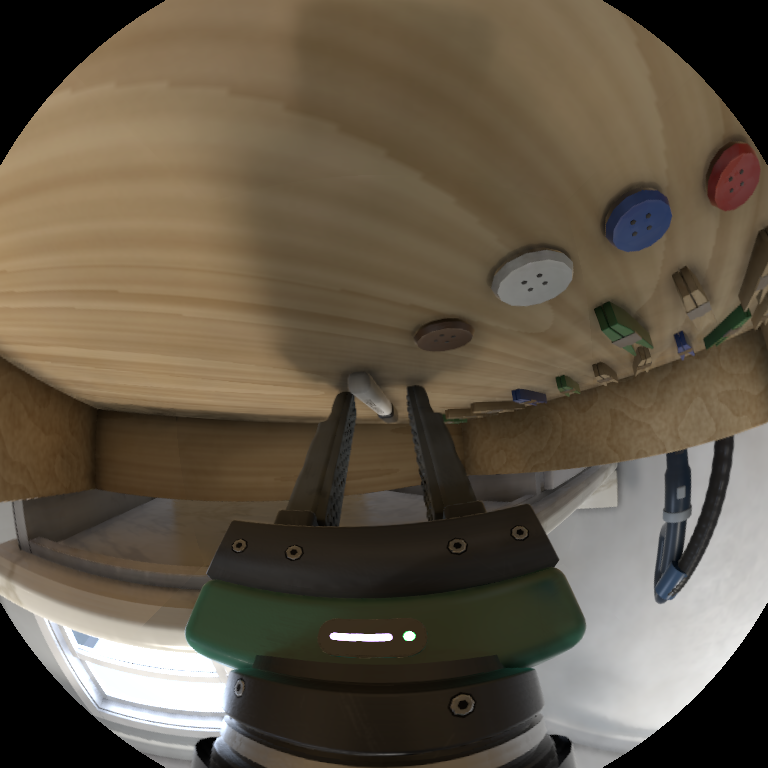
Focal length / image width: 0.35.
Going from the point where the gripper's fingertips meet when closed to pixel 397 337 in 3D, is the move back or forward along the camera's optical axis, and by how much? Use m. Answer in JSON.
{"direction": "back", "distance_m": 0.066}

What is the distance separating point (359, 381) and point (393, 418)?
102 mm

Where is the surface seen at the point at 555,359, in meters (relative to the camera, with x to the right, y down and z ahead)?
(0.106, -0.015, 0.141)

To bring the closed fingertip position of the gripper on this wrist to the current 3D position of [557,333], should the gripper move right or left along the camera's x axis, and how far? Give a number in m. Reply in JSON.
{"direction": "right", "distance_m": 0.082}

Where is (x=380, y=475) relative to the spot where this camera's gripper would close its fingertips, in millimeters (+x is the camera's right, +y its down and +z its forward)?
(-3, 114, 181)

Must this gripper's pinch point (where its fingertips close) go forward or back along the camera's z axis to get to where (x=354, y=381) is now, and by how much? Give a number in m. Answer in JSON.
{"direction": "back", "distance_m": 0.034}

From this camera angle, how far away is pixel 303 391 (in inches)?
6.71

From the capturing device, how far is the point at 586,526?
56.5cm

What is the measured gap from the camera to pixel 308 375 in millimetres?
139

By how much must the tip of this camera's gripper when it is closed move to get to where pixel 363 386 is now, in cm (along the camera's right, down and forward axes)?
(-0.8, -0.9, -3.5)

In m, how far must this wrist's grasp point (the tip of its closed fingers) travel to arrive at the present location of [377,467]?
0.209

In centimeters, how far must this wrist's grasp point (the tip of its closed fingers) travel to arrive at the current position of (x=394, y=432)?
21.9

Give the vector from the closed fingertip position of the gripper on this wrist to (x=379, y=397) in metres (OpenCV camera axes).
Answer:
(-0.001, -0.002, -0.006)

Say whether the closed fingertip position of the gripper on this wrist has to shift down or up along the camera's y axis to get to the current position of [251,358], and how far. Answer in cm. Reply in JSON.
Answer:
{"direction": "up", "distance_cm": 2.2}

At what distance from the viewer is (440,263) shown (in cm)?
6.0

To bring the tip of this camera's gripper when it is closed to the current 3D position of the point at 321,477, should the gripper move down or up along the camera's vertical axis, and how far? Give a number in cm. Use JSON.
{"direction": "down", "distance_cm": 2.3}

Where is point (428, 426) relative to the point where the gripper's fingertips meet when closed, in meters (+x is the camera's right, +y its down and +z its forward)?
(0.022, 0.008, -0.051)

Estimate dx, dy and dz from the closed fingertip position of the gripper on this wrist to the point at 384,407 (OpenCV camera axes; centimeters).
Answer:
(0.2, 0.6, 1.8)
